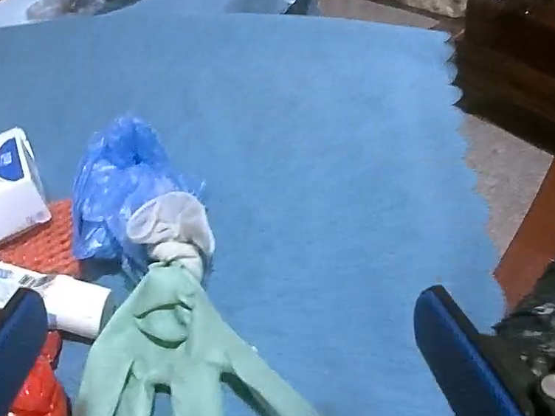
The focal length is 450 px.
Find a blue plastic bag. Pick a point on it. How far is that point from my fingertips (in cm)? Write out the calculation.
Where the fingertips would meet: pixel (233, 293), depth ≈ 12.9 cm
Blue plastic bag: pixel (125, 169), depth ≈ 25.0 cm
Forward = object depth - fingertip depth = 25.0 - 12.9 = 12.1 cm
Right of the fingertips ≈ -6.0 cm
Down from the fingertips ≈ -3.6 cm
Total distance = √(forward² + right² + down²) = √(12.1² + (-6.0)² + (-3.6)²) = 14.0 cm
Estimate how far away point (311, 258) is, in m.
0.246
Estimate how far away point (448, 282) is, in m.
0.222
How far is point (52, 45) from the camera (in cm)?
53.2
